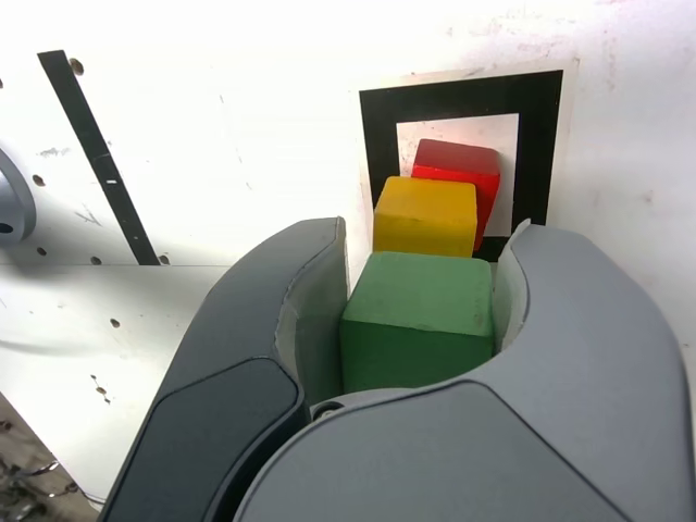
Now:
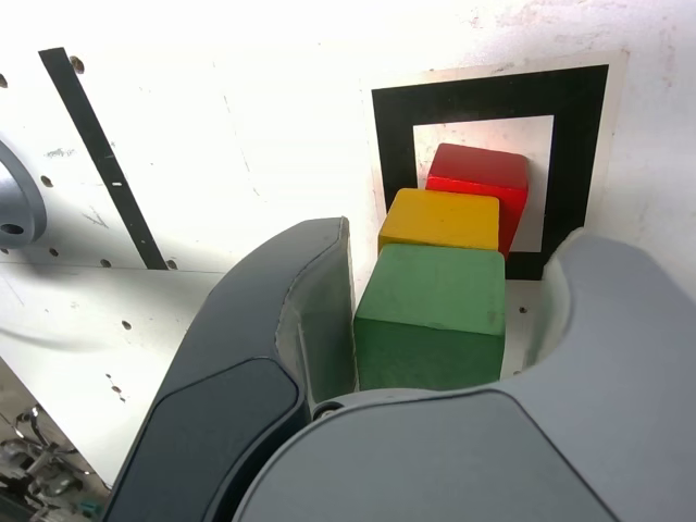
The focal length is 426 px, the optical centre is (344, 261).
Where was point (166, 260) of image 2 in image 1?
[159, 255]
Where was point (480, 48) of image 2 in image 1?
[454, 55]
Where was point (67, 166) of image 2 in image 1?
[61, 165]
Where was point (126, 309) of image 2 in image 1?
[115, 307]
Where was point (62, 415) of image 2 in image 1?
[41, 422]
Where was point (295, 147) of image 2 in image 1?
[287, 144]
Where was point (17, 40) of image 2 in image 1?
[16, 43]
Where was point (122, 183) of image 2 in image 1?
[117, 180]
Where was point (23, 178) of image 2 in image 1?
[15, 178]
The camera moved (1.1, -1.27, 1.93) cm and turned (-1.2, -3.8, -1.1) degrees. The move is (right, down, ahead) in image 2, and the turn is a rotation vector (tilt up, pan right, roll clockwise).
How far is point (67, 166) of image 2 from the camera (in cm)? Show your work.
Match in image 1: (61, 165)
Lens distortion: small
With the camera's turn undone = (61, 165) rotated by (1.2, 3.8, 1.1) degrees = (101, 155)
Shift in x = 101 − 67 = 34 px
Pixels from centre = 101 − 344 = -243 px
Depth = (focal length × move right − pixels from centre × move ahead) ÷ shift = (426 × 1.1 − (-243) × 1.93) ÷ 34 = (468.6 − (-468.99)) ÷ 34 = 937.59 ÷ 34 = 27.6 cm
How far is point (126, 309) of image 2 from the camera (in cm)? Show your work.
Match in image 1: (115, 307)
Lens distortion: small
With the camera's turn undone = (115, 307) rotated by (1.2, 3.8, 1.1) degrees = (150, 293)
Shift in x = 150 − 126 = 24 px
Pixels from centre = 150 − 344 = -194 px
Depth = (focal length × move right − pixels from centre × move ahead) ÷ shift = (426 × 1.1 − (-194) × 1.93) ÷ 24 = (468.6 − (-374.42)) ÷ 24 = 843.02 ÷ 24 = 35.1 cm
